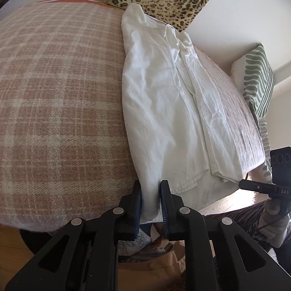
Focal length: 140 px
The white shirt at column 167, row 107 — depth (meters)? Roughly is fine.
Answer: 0.17
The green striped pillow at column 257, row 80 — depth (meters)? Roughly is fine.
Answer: 0.62
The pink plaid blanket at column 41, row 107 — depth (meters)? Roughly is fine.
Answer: 0.10
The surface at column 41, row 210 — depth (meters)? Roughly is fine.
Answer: 0.07
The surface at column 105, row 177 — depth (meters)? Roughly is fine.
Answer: 0.11
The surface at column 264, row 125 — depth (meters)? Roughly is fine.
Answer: 0.91
